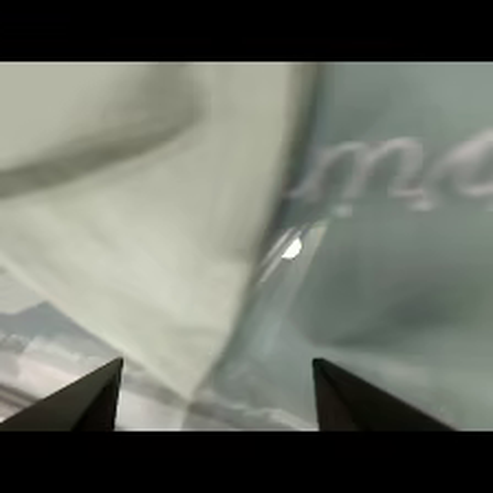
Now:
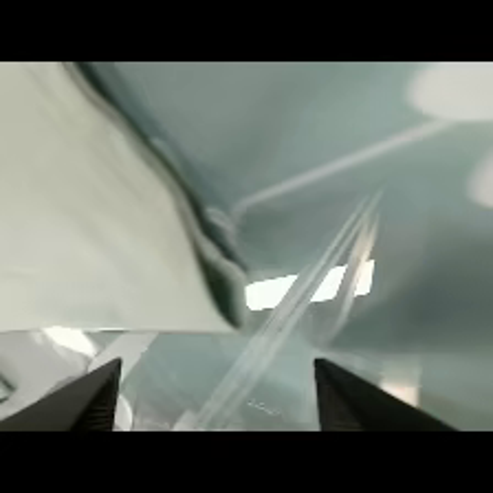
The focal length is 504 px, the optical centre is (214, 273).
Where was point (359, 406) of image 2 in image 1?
on the gripper
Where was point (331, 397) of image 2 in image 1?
on the gripper
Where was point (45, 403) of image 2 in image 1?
on the gripper
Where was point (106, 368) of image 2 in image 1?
on the gripper
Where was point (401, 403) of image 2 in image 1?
on the gripper
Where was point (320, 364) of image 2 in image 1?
on the gripper
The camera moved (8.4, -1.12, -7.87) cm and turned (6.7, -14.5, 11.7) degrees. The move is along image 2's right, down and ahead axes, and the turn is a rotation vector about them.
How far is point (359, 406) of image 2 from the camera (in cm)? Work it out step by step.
Same point in image 1: it moves with the camera, so can't triangulate
Depth ≈ 15.2 cm
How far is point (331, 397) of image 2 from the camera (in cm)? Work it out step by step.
Same point in image 1: it moves with the camera, so can't triangulate
Depth ≈ 17.5 cm
